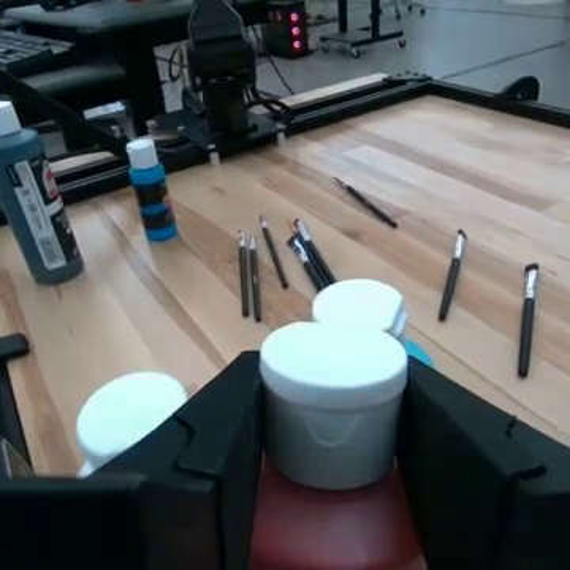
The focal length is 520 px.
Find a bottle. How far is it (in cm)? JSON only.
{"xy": [13, 155], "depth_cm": 41.5}
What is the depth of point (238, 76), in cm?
68.0
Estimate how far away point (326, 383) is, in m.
0.085
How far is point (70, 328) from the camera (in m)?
0.429
